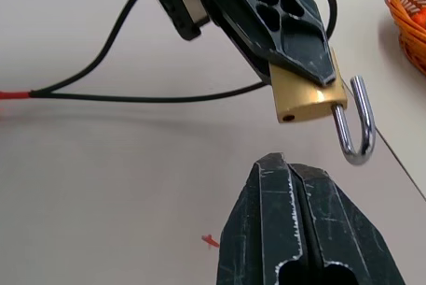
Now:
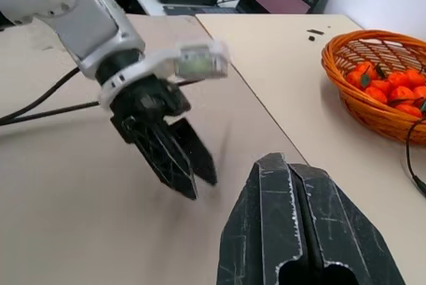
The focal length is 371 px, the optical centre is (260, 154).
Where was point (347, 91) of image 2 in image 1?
[413, 32]
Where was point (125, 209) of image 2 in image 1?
[168, 137]
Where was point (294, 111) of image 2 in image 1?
[349, 52]
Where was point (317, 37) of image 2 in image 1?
out of view
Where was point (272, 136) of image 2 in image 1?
hidden
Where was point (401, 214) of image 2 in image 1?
out of view
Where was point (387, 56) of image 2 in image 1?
out of view
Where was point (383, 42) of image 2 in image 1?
out of view
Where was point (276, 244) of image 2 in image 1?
on the gripper
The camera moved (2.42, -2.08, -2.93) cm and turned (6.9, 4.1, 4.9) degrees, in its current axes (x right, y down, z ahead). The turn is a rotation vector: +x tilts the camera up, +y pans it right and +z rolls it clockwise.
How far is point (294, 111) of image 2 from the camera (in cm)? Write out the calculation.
In image 1: (349, 52)
Lens distortion: small
With the camera's turn undone = (349, 52) rotated by (-6.9, -4.1, -4.9) degrees = (313, 94)
Disparity in x = 313 - 294 = 19 px
Pixels from centre = 313 - 260 = 53 px
Depth = (focal length * move right - pixels from centre * move ahead) / disparity = (371 * 2.42 - 53 * (-2.93)) / 19 = (897.82 - (-155.29)) / 19 = 1053.11 / 19 = 55.4 cm
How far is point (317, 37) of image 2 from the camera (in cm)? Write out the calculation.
In image 1: out of view, so can't triangulate
Estimated depth ≈ 76.4 cm
